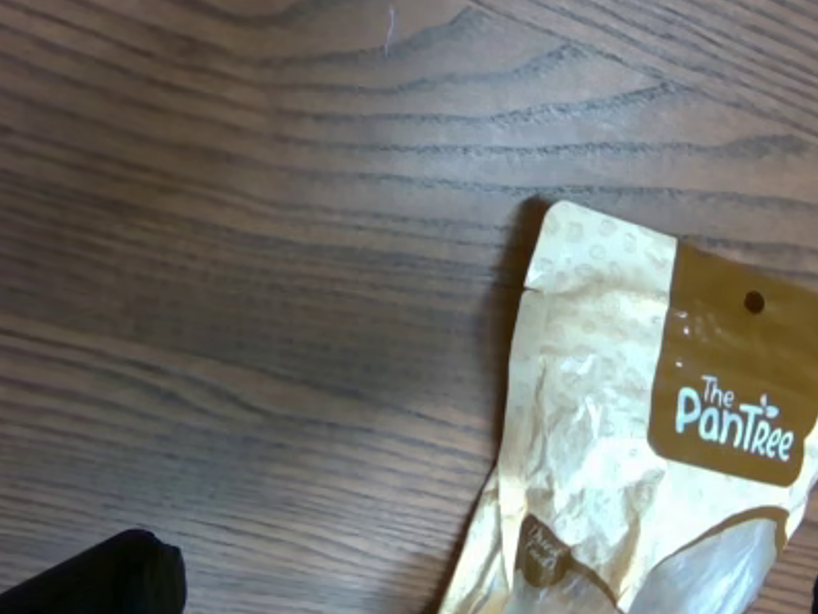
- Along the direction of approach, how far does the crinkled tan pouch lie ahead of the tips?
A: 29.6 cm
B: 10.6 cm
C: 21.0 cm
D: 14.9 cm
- B: 10.6 cm
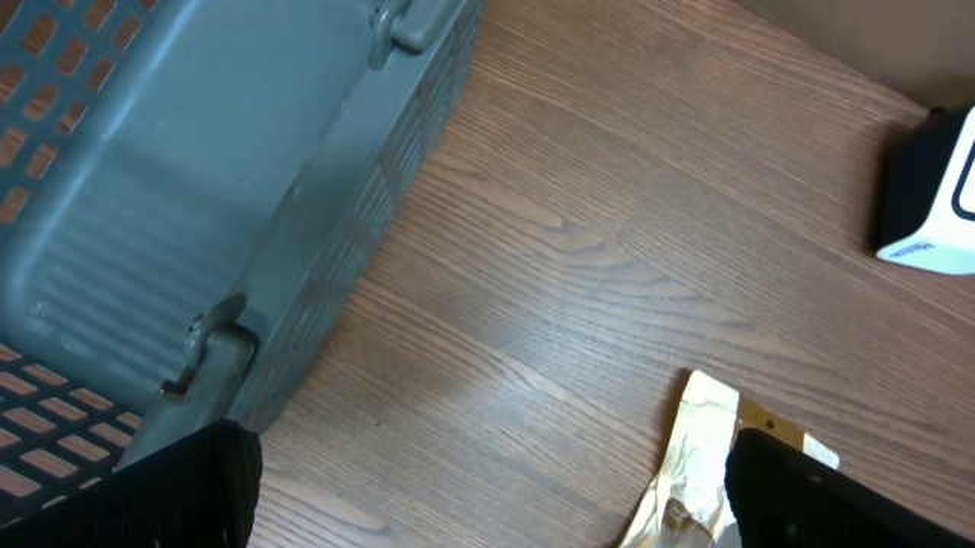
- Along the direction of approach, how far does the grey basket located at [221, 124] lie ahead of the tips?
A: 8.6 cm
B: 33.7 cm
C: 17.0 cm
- B: 33.7 cm
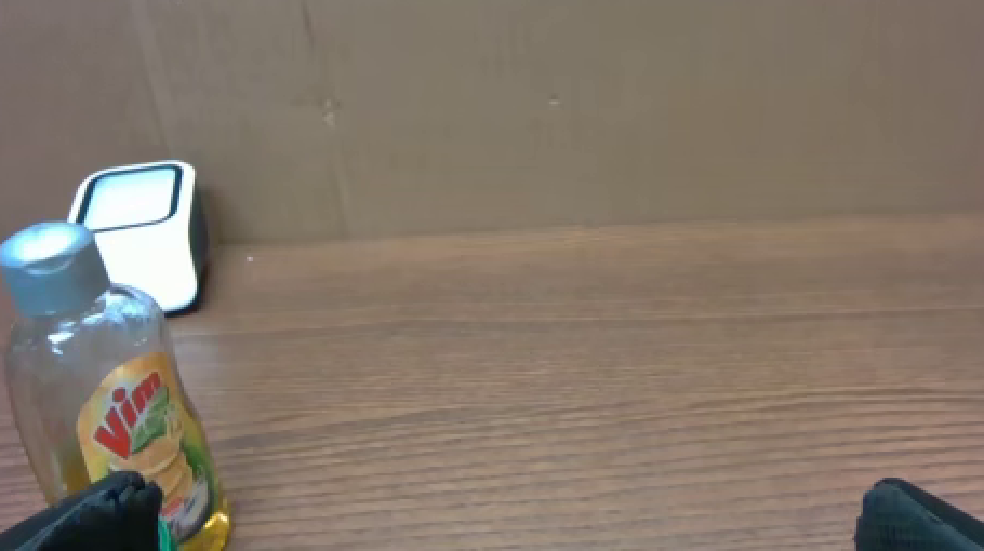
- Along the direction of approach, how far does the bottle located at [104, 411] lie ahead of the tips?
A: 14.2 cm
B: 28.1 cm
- A: 14.2 cm
